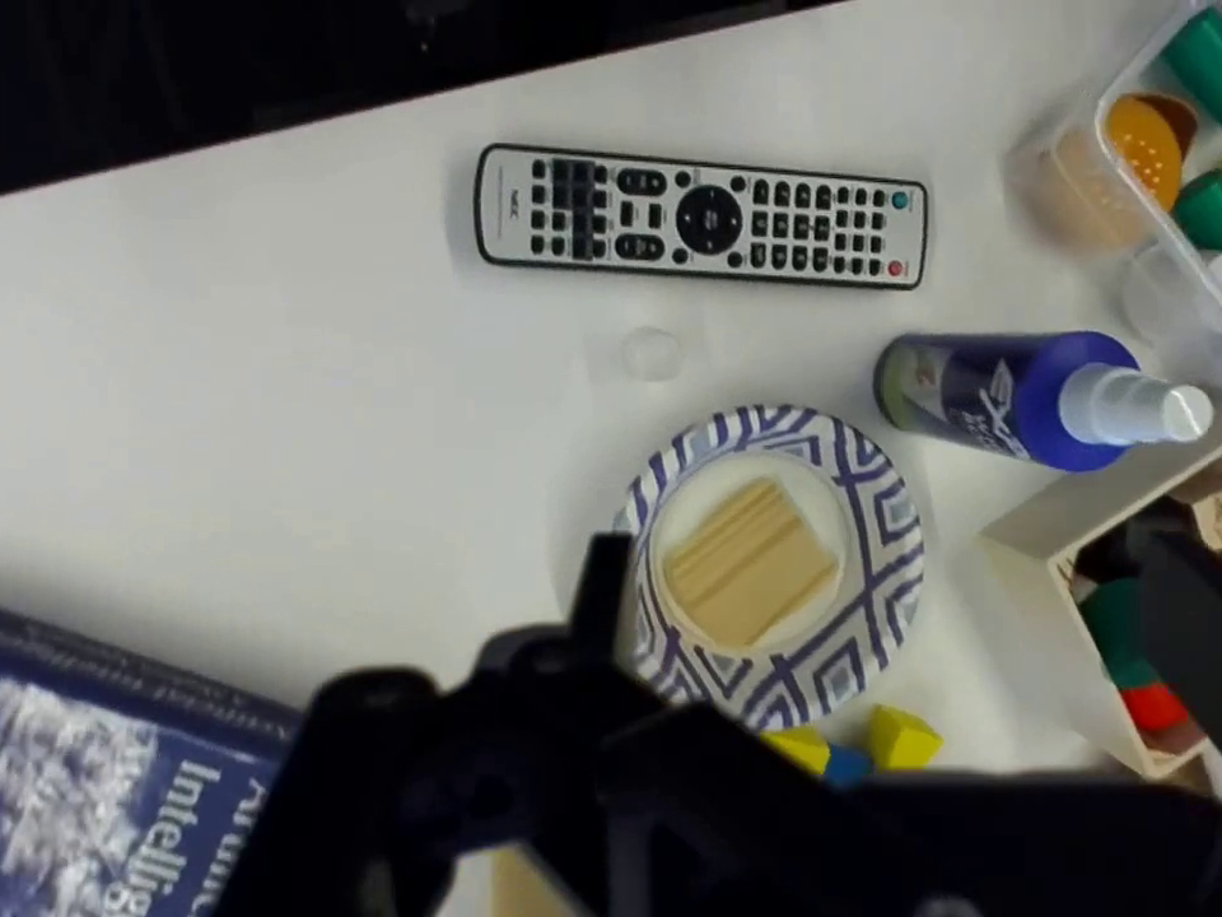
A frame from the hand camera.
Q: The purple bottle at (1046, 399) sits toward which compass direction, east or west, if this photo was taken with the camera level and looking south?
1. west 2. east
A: 1
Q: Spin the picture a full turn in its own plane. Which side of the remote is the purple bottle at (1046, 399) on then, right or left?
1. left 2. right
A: 2
